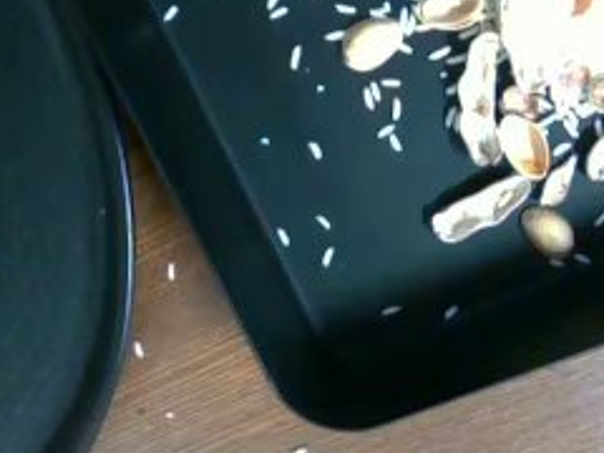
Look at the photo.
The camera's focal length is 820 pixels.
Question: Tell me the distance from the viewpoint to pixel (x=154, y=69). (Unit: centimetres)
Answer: Roughly 26.5 centimetres.

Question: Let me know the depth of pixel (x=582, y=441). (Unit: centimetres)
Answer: I'd say 29.2 centimetres.

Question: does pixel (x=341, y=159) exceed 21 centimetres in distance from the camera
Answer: Yes.

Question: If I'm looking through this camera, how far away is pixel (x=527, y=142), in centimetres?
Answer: Its depth is about 26.2 centimetres.

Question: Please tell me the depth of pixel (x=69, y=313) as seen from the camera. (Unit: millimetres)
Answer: 298 millimetres from the camera.

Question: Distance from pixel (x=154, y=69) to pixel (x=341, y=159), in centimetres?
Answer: It comes to 6.8 centimetres.

